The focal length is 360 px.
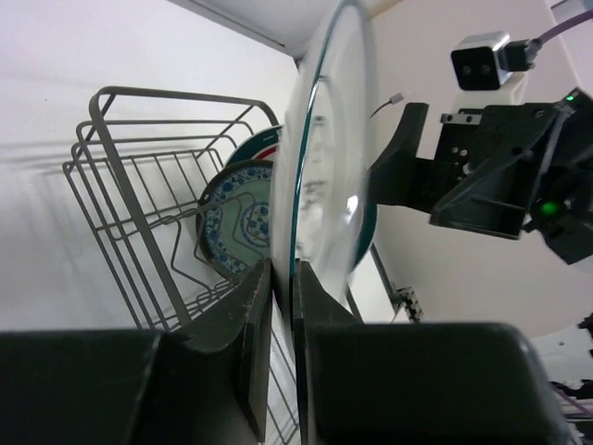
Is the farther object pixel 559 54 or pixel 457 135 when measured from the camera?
pixel 559 54

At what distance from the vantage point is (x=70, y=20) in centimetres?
38.5

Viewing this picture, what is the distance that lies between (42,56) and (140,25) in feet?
0.56

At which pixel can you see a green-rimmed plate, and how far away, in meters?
[267, 142], 0.431 meters

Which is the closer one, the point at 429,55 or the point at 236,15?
the point at 236,15

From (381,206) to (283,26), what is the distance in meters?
0.55

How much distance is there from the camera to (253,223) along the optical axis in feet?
1.41

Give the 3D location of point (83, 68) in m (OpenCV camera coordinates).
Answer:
(-0.227, -0.163, 0.378)

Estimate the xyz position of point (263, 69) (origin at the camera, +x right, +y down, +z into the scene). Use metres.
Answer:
(-0.075, -0.316, 0.748)

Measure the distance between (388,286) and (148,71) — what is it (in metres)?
0.86

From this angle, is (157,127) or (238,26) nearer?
(157,127)

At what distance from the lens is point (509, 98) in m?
0.31

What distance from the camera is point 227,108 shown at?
1.907 ft

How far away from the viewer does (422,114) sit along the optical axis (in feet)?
1.14

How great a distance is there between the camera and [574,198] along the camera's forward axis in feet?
1.17

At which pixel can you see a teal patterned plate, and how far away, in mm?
[243,227], 431 mm

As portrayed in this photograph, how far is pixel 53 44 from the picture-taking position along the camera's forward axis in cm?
35.8

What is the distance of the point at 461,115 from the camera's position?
338 mm

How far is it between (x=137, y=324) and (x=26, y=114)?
0.684 feet
